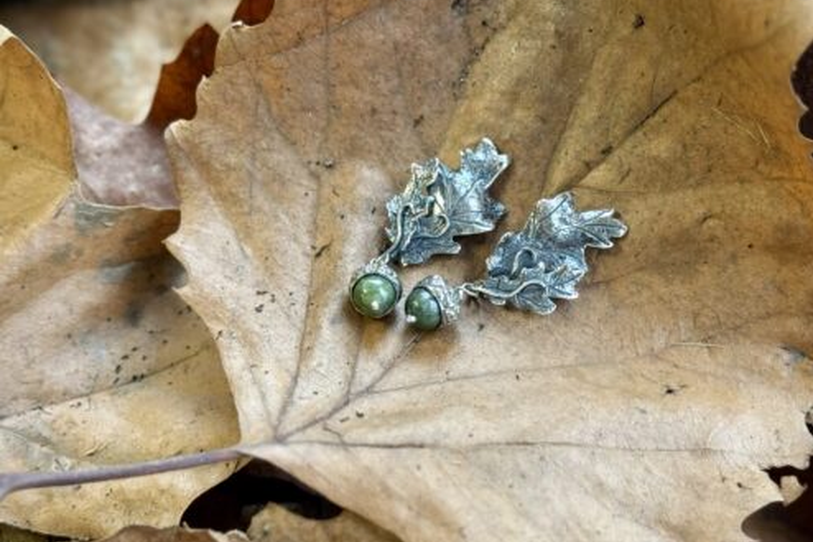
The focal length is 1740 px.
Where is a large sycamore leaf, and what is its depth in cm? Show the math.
Location: (580, 381)
Edges: (278, 0), (772, 499)
Span in pixels = √((772 − 278)² + (499 − 0)²) = 702 px
Actual span ≈ 11.8 cm
Depth = focal length × actual span / span in pixels = 1740 × 11.8 / 702 = 29.2 cm
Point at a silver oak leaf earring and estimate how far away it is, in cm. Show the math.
Location: (524, 264)
Edges: (408, 322), (619, 219)
Span in pixels = √((619 − 408)² + (322 − 219)²) = 235 px
Actual span ≈ 4.0 cm
Depth = focal length × actual span / span in pixels = 1740 × 4.0 / 235 = 29.6 cm
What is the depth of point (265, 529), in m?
0.280
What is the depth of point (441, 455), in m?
0.279
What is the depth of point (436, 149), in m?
0.309
